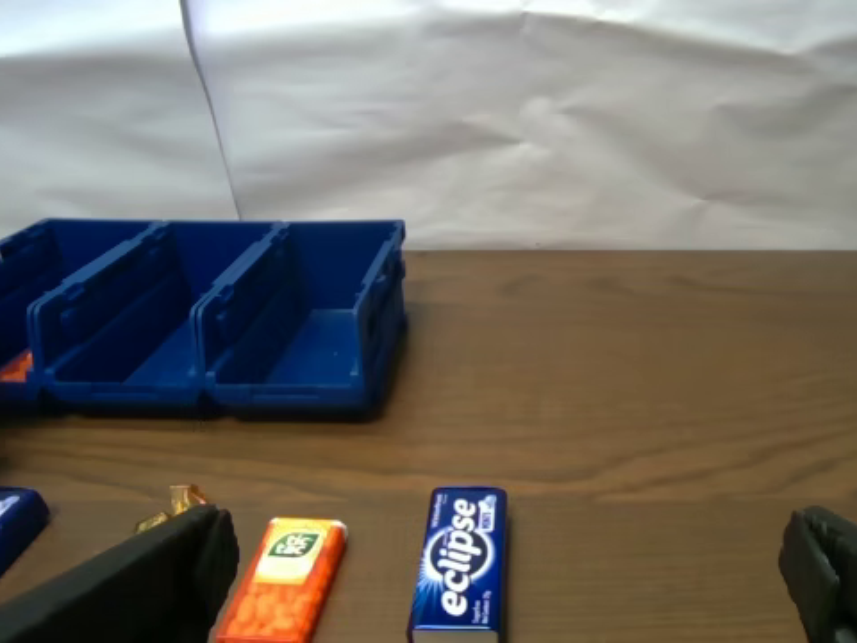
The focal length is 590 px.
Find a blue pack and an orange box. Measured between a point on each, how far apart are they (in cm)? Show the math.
Blue pack: pixel (457, 601), depth ≈ 24.3 cm
Orange box: pixel (282, 590), depth ≈ 25.8 cm
Difference in the image plane ≈ 7.9 cm
Depth difference = 25.8 - 24.3 = 1.5 cm
Total distance = √(difference in the image plane² + depth difference²) = √(7.9² + 1.5²) = 8.0 cm
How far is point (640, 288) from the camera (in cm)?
54.4
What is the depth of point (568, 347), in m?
0.459
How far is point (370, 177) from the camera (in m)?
0.576
